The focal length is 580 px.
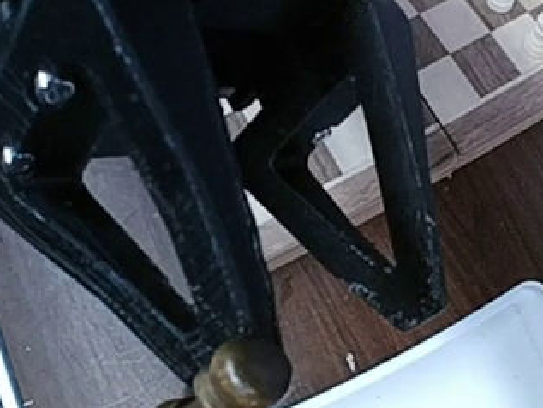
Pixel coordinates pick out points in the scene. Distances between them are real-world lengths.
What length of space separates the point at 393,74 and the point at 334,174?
0.166 metres

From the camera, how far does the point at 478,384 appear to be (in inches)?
10.95

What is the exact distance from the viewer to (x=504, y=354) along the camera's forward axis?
11.03 inches

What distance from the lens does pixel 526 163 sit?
0.309m

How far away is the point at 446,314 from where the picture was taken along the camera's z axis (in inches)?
11.57

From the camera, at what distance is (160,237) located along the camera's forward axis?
1.068ft

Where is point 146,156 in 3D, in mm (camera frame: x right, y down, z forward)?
(-19, -7, 86)

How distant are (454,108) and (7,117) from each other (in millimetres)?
248

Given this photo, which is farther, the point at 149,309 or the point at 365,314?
the point at 365,314

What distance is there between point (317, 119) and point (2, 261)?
0.262m

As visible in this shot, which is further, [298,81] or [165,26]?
[298,81]

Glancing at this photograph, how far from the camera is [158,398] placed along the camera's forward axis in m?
0.300

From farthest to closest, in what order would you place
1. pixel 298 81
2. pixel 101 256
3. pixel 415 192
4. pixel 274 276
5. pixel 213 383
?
pixel 274 276 → pixel 298 81 → pixel 415 192 → pixel 101 256 → pixel 213 383

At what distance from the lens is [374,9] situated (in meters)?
0.133

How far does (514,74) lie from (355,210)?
4.61 inches

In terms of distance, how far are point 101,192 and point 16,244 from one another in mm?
65

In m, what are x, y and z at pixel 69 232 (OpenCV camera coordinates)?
(-0.038, 0.006, 0.105)

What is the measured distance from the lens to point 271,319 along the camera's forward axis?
0.289 ft

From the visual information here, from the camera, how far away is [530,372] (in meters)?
0.275

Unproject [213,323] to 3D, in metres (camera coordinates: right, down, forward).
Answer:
(-0.009, 0.019, 0.089)

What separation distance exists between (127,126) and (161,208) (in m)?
0.014

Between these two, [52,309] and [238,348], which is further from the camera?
[52,309]

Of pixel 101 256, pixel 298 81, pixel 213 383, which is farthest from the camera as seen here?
pixel 298 81
